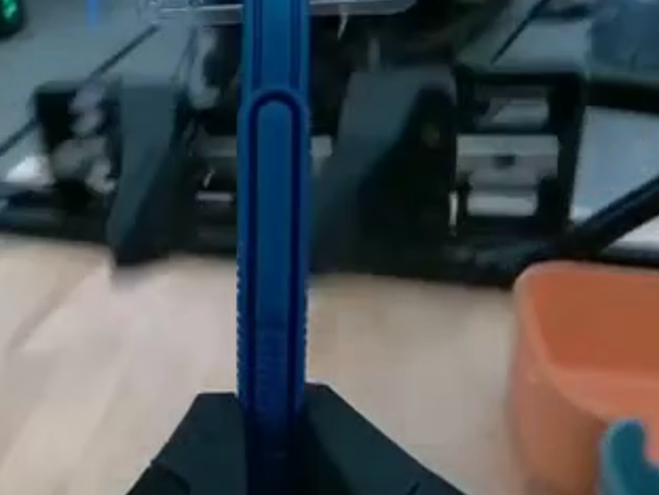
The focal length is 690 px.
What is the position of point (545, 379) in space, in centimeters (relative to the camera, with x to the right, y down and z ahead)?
(11.1, 7.0, 37.8)

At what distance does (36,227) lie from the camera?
0.59 metres

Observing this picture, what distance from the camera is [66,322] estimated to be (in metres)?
0.49

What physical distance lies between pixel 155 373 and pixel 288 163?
0.39 metres

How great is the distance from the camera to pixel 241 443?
3.18 inches

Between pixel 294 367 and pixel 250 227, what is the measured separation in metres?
0.02

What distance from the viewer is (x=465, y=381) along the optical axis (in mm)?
483

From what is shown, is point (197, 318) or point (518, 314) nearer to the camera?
point (518, 314)

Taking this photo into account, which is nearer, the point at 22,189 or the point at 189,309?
the point at 189,309

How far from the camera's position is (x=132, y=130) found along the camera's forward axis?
21.5 centimetres

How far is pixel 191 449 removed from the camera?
78 millimetres

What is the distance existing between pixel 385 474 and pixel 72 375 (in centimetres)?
41.1

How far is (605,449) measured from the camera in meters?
0.33

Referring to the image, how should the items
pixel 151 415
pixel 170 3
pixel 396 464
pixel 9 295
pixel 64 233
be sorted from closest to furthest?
pixel 396 464
pixel 170 3
pixel 151 415
pixel 9 295
pixel 64 233

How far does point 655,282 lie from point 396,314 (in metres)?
0.17

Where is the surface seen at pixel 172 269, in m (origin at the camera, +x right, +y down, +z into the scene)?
(-0.134, 0.019, 0.570)

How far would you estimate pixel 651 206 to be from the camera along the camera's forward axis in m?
0.55
